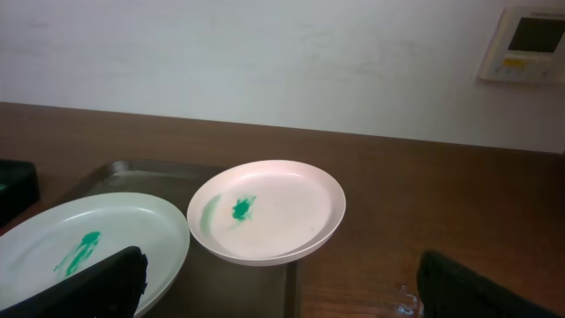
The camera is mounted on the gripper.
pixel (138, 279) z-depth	9 cm
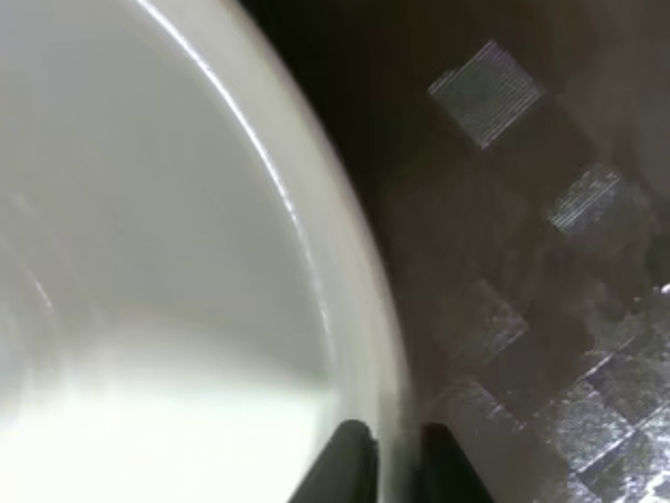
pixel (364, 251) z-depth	11 cm
